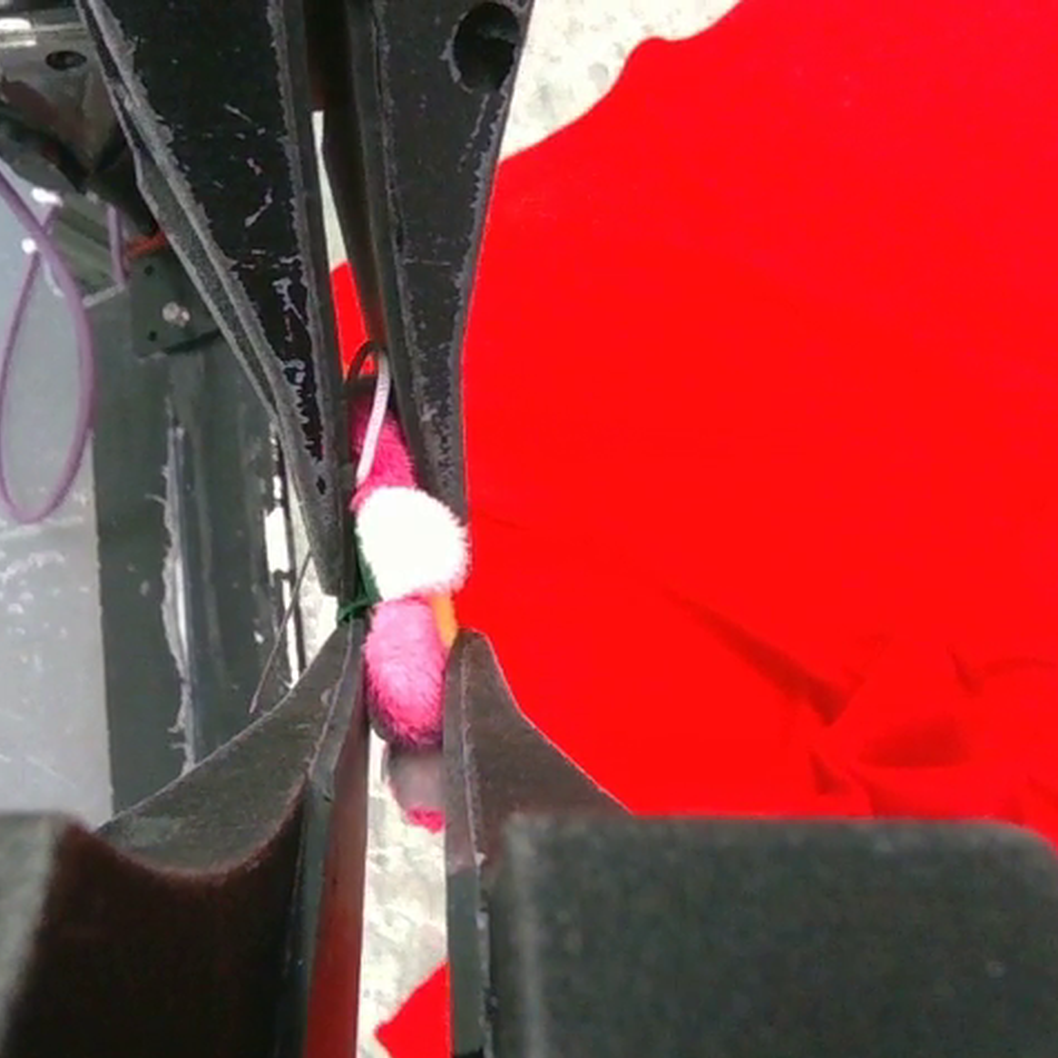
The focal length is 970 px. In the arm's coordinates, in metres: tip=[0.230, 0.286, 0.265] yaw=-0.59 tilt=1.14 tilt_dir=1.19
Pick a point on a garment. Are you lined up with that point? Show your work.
Garment: at (921, 344)
Spot straight below the gripper: (708, 709)
Gap right in the image ≈ 0.086 m
Gap up in the image ≈ 0.134 m
Image right, in the arm's axes = (cos(yaw), sin(yaw)) = (cos(-0.59), sin(-0.59)) = (0.831, -0.556)
Image up, in the arm's axes = (-sin(yaw), cos(yaw)) = (0.556, 0.831)
Move = gap right × image right + gap up × image up = 0.086 × (0.831, -0.556) + 0.134 × (0.556, 0.831) = (0.146, 0.064) m
New position = tip + move = (0.230, 0.286) + (0.146, 0.064) = (0.376, 0.350) m
Distance to move = √(0.146² + 0.064²) = 0.159 m
Lined up (within 0.02 m)? 0.159 ≥ 0.02, so no
